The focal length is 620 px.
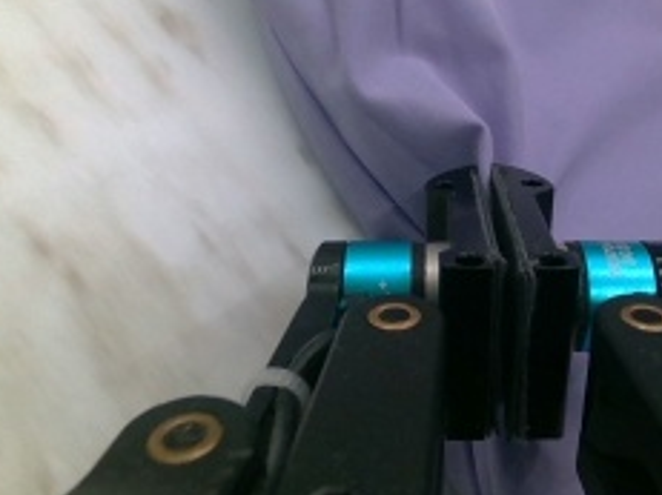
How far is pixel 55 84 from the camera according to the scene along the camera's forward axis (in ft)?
0.418

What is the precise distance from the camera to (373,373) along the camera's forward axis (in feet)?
0.212

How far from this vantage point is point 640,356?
0.064 metres

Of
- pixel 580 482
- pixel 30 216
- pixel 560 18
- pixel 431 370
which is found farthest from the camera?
pixel 560 18

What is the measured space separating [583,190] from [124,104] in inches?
3.60

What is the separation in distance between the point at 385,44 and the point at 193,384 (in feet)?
0.228

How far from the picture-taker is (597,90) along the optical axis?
0.133 metres

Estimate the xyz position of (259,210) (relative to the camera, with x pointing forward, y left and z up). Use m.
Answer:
(0.119, 0.013, 0.007)

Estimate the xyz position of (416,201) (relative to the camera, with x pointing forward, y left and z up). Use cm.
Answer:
(10.3, -1.5, 0.8)

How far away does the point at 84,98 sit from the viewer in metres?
0.127

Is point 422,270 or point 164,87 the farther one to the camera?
point 164,87

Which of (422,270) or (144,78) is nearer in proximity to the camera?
(422,270)

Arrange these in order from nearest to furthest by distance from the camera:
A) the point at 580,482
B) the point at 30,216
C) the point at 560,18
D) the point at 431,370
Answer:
the point at 431,370 → the point at 580,482 → the point at 30,216 → the point at 560,18

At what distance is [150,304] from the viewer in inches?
4.34

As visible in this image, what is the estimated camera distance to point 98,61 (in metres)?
0.130

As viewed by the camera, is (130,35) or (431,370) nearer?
(431,370)

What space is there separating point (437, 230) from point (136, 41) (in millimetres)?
79

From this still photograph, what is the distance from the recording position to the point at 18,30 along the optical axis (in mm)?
132

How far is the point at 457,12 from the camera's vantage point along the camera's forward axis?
124 millimetres

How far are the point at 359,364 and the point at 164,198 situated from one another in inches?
2.58

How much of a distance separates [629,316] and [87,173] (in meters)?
0.096

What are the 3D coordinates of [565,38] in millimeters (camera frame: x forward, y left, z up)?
(141, -57, 51)

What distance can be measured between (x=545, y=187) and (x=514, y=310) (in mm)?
25
